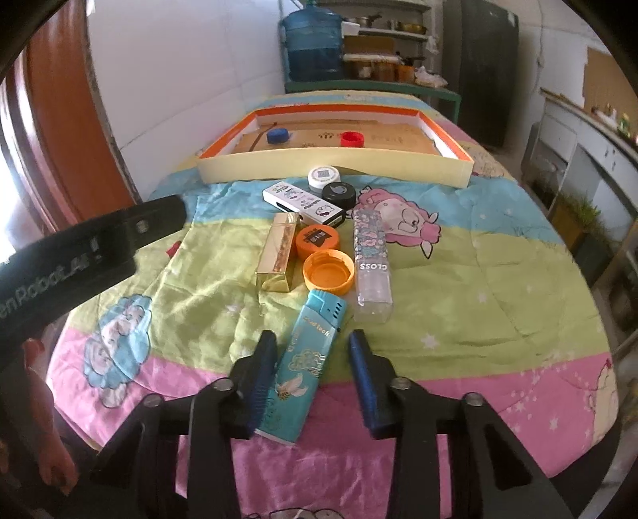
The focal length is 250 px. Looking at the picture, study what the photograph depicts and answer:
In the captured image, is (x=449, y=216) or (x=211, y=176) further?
(x=211, y=176)

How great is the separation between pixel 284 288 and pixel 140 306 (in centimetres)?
11.2

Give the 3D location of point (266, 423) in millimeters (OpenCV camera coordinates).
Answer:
(-21, 66, 92)

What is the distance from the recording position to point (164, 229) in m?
0.097

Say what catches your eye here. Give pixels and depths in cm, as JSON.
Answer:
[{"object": "teal lighter", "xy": [307, 359], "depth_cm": 11.3}, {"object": "orange lid", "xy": [317, 238], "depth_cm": 16.3}, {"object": "white sticker box", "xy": [303, 205], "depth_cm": 19.2}, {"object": "gold box", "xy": [279, 250], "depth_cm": 15.3}, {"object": "shallow cardboard tray", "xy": [372, 161], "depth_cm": 21.7}, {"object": "orange open cap", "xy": [328, 276], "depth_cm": 14.8}]

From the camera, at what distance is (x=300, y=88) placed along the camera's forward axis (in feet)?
2.867

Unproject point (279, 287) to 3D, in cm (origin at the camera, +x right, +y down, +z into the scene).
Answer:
(-2.1, 0.9, 14.9)

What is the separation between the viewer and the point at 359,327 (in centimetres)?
13.2

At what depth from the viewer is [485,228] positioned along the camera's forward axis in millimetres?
178

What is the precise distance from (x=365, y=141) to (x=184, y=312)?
0.951 feet

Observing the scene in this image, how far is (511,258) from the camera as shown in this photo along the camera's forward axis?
0.509ft

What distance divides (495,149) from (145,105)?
2.531 m

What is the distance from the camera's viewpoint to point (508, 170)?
136.5 cm

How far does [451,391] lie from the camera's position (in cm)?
10.2

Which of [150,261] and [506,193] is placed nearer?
[150,261]

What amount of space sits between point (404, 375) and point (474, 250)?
0.117 m

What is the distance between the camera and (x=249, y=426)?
64 mm

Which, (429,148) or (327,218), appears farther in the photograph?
(429,148)
